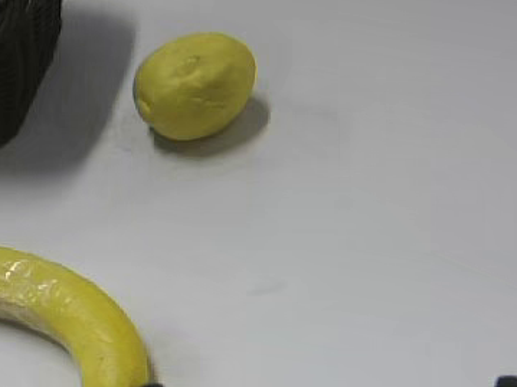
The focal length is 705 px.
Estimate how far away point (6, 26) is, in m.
0.430
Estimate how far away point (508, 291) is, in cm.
43.6
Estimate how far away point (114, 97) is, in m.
0.542
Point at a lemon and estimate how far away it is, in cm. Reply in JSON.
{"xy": [193, 84], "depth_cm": 46.9}
